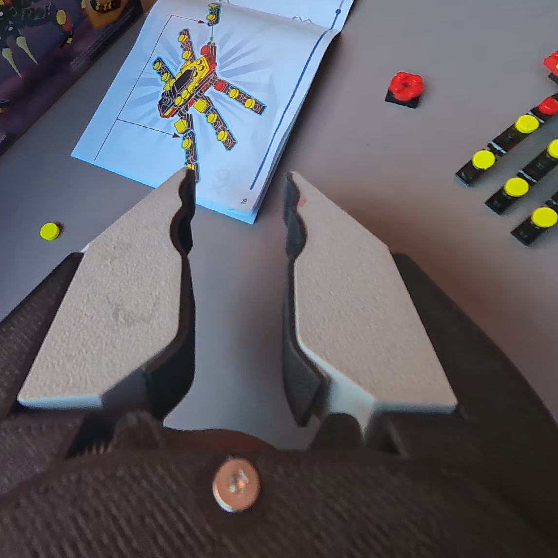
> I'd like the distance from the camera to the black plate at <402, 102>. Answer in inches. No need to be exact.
About 8 inches
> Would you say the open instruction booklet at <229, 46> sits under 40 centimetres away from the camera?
Yes
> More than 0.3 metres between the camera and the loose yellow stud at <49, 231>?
No
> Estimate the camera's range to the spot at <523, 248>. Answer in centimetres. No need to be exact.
About 18 centimetres
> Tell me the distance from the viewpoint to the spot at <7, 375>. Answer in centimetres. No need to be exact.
About 7 centimetres
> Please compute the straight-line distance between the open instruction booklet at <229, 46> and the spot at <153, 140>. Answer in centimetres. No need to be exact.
About 7 centimetres
